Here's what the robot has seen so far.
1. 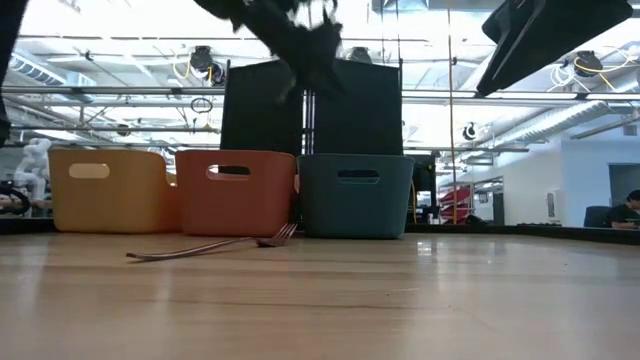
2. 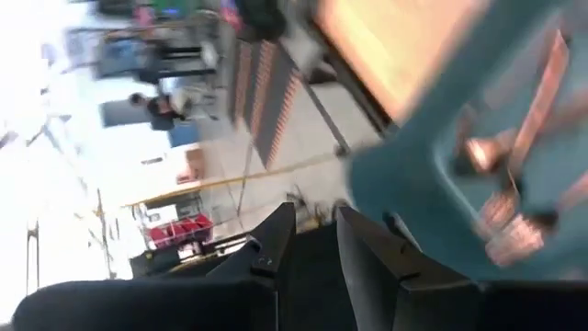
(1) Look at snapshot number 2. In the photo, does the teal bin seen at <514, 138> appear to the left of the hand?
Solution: no
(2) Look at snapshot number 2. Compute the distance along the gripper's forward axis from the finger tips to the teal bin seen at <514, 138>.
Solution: ~6.7 inches
